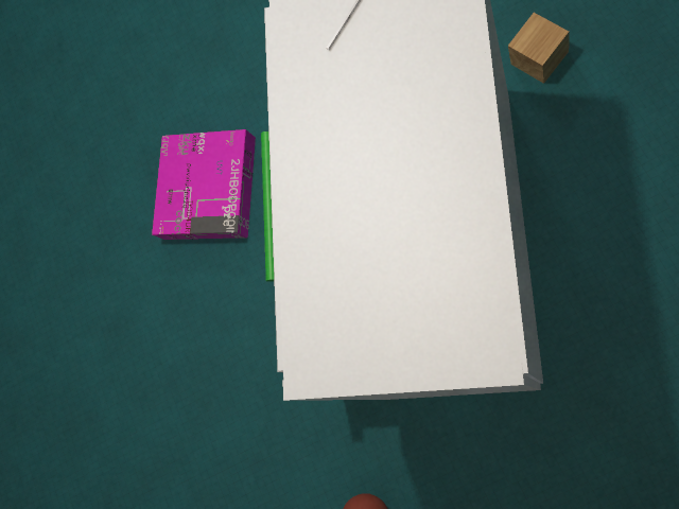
what depth is the spot at pixel column 622, row 146 at
Round it. Reply in plain English.

It's about 77 centimetres away.

Need the farther of the box at pixel column 204, row 186 and the spot at pixel column 447, row 35 from the camera. Reply in plain English.

The box at pixel column 204, row 186, it's more distant.

how far away is the cube at pixel column 539, row 47 from the camera in this shot
Round it. Reply in plain English.

The cube at pixel column 539, row 47 sits about 78 centimetres away.

Camera-to-spot at pixel column 160, row 196 range? Round it. Reply in plain English.

I'd estimate 92 centimetres.

